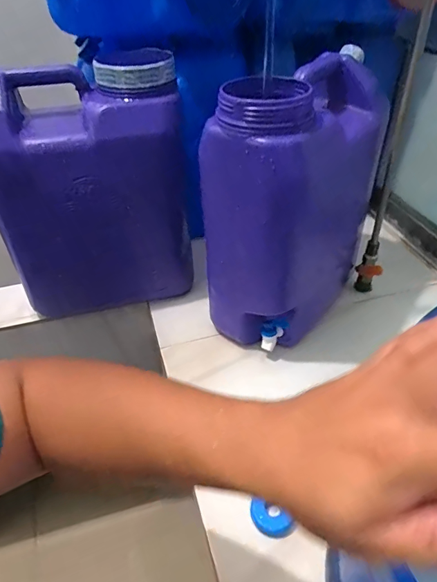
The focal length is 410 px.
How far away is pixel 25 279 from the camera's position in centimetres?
85.7

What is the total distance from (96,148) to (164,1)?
30.2 cm

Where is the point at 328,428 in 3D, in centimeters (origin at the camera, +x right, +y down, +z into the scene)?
(5.8, 7.2, 21.7)

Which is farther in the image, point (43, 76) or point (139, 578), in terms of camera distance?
point (139, 578)

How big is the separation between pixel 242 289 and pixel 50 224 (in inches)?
15.74

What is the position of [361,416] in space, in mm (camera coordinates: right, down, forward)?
(72, 64, 209)

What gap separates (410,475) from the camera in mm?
182

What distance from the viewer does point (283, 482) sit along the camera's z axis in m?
0.219

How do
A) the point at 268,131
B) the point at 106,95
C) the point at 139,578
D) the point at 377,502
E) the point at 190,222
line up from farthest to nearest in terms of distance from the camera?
the point at 139,578 → the point at 190,222 → the point at 106,95 → the point at 268,131 → the point at 377,502

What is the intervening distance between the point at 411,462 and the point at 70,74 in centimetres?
65.1

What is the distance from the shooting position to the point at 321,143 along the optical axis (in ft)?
1.833

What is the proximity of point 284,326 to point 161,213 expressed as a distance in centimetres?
32.7

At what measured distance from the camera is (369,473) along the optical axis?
192 mm

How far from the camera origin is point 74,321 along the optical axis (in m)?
0.835

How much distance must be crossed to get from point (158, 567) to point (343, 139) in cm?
136.1

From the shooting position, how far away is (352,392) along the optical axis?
22.3cm

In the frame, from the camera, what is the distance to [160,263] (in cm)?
85.3

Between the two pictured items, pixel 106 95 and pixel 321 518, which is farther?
pixel 106 95

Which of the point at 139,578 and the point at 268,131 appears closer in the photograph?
the point at 268,131

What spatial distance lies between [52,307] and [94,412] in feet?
2.166

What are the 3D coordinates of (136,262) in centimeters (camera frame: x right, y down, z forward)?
(-17.0, -6.0, 85.6)

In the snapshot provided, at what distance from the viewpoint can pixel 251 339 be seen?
0.733m

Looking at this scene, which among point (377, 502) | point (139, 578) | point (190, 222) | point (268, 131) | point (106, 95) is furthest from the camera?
point (139, 578)
